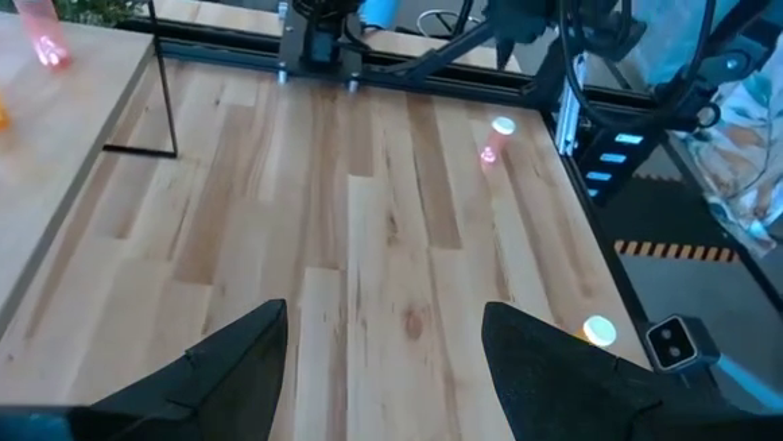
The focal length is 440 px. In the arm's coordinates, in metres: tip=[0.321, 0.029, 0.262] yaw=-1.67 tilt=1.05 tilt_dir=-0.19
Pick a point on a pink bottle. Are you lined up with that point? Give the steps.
Pink bottle: at (53, 45)
Spot straight below the gripper: below the image
Gap right in the image ≈ -0.240 m
Gap up in the image ≈ 0.294 m
Image right, in the arm's axes = (cos(yaw), sin(yaw)) = (cos(-1.67), sin(-1.67)) = (-0.099, -0.995)
Image up, in the arm's axes = (-sin(yaw), cos(yaw)) = (0.995, -0.099)
Move = gap right * image right + gap up * image up = -0.240 * (-0.099, -0.995) + 0.294 * (0.995, -0.099) = (0.316, 0.210) m
New position = tip + move = (0.321, 0.029) + (0.316, 0.210) = (0.637, 0.239) m
Length of the move = sqrt(0.316^2 + 0.210^2) = 0.379 m
Lined up (within 0.02 m)? 0.379 >= 0.02, so no
